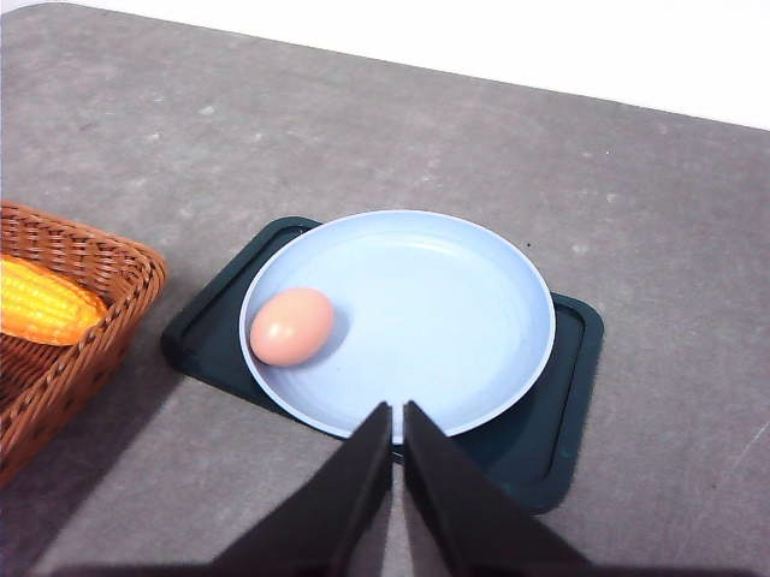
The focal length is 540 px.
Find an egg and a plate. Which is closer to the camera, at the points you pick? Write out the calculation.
Egg: pixel (292, 325), depth ≈ 32.1 cm
Plate: pixel (445, 321), depth ≈ 37.1 cm
Comparison: 32.1 < 37.1
Closer to the camera: egg
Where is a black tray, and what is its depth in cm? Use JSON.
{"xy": [525, 450], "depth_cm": 31.1}
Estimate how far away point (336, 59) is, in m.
0.701
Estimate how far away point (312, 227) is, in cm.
44.6
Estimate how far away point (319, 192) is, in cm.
49.2
